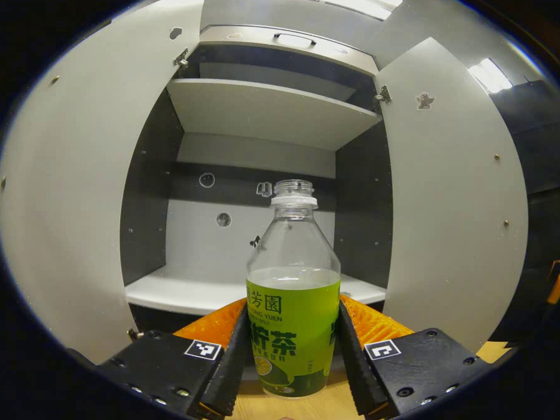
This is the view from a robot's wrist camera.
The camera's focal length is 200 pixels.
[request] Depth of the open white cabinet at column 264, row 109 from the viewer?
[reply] The depth is 39.9 cm.
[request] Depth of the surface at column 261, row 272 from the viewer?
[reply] The depth is 10.5 cm.
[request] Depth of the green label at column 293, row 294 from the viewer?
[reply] The depth is 9.5 cm.
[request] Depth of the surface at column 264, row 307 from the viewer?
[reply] The depth is 9.9 cm.
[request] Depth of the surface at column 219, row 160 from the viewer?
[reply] The depth is 50.0 cm.
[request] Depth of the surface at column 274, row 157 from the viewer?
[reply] The depth is 53.1 cm.
